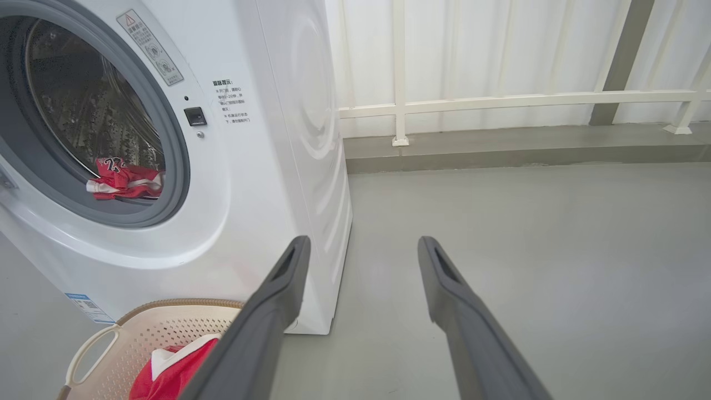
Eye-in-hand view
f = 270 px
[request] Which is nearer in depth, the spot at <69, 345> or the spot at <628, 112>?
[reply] The nearer one is the spot at <69, 345>.
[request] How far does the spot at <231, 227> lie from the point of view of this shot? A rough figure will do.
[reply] The depth is 42cm.
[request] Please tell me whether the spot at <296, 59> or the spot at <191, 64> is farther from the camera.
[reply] The spot at <296, 59> is more distant.
